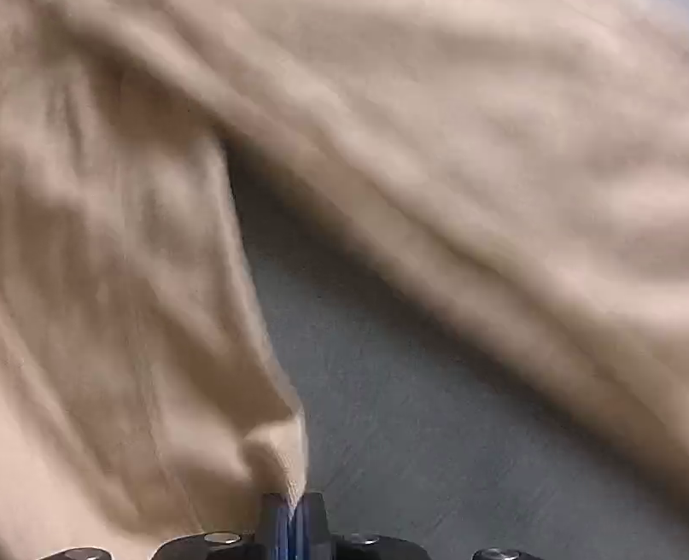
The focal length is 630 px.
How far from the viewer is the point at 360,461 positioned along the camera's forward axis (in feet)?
0.644

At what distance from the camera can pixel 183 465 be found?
0.536 ft

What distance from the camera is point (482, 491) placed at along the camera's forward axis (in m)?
0.193

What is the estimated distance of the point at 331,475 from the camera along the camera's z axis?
19.3 centimetres

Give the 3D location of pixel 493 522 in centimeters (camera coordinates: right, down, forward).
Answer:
(4.8, 7.4, 18.7)

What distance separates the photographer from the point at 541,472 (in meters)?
0.197

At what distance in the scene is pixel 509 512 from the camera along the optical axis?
0.189m

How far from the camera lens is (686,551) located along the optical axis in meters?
0.181

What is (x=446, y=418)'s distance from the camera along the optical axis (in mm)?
206

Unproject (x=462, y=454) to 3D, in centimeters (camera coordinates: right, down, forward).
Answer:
(3.8, 5.5, 19.9)

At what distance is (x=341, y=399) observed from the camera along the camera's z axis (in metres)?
0.208

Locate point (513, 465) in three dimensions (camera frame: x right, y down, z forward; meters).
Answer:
(0.056, 0.059, 0.198)
